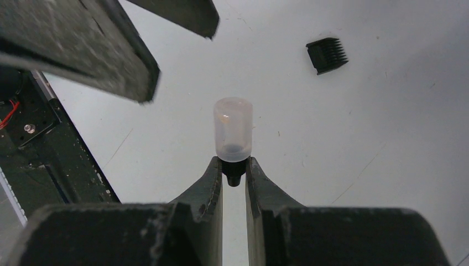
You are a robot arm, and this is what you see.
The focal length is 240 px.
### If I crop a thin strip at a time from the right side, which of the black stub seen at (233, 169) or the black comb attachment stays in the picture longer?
the black stub

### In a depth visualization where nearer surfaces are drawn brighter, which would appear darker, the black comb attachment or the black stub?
the black comb attachment

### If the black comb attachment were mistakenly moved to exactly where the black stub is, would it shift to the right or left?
left

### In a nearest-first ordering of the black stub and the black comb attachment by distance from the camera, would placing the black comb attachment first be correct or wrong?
wrong

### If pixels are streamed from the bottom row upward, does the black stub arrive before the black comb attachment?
yes

